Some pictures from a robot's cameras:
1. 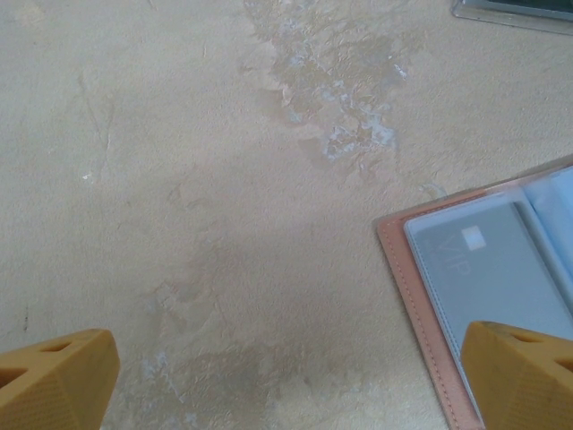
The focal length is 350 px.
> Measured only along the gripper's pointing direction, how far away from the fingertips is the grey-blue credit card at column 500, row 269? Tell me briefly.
67 millimeters.
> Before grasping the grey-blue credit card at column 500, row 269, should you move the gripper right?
yes
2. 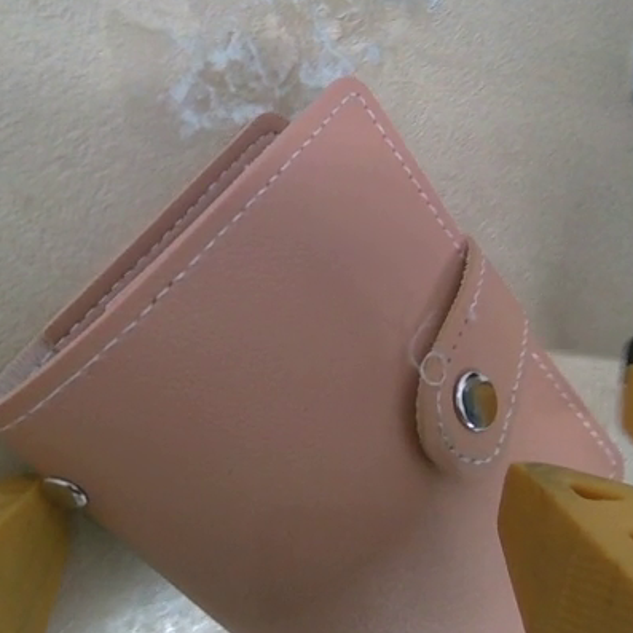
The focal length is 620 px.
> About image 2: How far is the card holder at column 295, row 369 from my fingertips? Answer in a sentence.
Distance is 21 millimeters.
